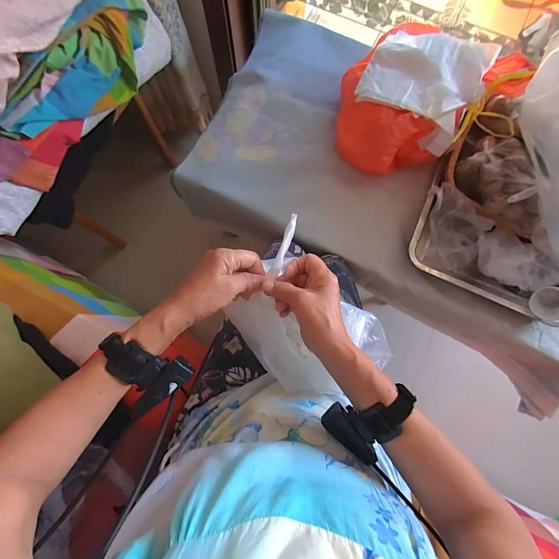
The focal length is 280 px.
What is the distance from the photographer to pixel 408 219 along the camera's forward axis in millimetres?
604

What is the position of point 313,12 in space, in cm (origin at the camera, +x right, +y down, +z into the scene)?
(16.0, -124.8, 133.2)

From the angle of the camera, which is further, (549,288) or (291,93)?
(291,93)

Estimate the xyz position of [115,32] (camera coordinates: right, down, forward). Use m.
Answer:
(-0.317, -0.478, 0.552)

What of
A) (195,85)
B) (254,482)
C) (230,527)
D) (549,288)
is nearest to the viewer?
(230,527)

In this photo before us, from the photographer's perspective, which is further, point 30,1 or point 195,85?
point 195,85

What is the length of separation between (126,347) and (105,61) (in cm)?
60.4

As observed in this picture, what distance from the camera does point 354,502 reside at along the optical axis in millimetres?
252

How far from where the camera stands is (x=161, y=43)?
27.07 inches

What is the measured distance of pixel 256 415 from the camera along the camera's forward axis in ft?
1.20

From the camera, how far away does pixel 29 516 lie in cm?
22.8

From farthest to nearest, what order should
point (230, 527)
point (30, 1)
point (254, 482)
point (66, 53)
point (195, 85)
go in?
point (195, 85), point (66, 53), point (30, 1), point (254, 482), point (230, 527)

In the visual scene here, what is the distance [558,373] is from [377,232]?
18.32 inches

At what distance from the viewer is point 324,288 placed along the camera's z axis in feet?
1.09

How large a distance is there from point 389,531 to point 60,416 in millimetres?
297

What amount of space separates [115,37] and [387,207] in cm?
63.9

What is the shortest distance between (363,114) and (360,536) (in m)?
0.63

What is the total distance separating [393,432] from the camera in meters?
0.29

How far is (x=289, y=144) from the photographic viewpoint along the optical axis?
64.9 centimetres

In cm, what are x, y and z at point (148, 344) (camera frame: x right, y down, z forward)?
(-13.8, 6.8, 30.0)

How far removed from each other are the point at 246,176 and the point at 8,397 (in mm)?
539

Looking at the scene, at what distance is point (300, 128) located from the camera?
26.09 inches

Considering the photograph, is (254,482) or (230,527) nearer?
(230,527)
